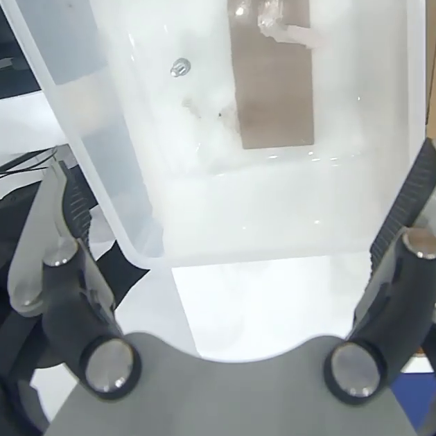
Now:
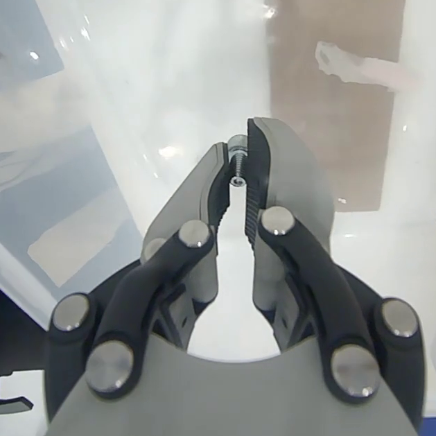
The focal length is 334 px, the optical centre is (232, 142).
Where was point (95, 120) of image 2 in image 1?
[115, 70]
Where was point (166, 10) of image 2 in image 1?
out of view
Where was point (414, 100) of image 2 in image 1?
[324, 55]
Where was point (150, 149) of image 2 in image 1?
[151, 93]
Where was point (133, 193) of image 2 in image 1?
[137, 130]
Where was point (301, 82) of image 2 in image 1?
[250, 42]
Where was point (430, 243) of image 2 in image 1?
[355, 174]
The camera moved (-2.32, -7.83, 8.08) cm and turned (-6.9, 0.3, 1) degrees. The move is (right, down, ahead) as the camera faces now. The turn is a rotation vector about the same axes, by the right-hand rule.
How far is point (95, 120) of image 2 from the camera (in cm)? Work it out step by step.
Match in image 1: (115, 70)
Lens distortion: small
With the camera's turn undone = (115, 70) rotated by (6.9, -0.3, -1) degrees = (107, 29)
Shift in y = 29 - 120 = -91 px
Pixels from centre = 29 - 142 = -113 px
Depth = (focal length * move down - pixels from centre * move ahead) / shift = (334 * (-7.83) - (-113) * 8.08) / (-91) = (-2615.22 - (-913.04)) / (-91) = -1702.18 / (-91) = 18.7 cm
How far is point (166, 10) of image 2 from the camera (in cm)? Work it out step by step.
Match in image 1: out of view, so can't triangulate
Depth by eye ~ 15.0 cm
